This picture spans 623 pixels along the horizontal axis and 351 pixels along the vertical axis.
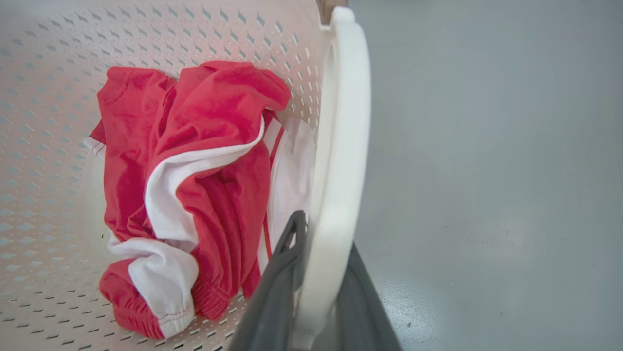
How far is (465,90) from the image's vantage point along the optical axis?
0.901ft

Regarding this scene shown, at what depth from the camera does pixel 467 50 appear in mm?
276

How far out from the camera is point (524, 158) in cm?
26.3

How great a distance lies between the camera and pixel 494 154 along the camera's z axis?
265mm

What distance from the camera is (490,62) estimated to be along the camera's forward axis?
273 mm

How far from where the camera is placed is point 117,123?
0.635 feet

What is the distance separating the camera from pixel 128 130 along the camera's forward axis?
19.3 centimetres

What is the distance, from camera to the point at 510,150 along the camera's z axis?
264 mm

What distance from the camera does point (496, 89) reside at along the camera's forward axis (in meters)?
0.271
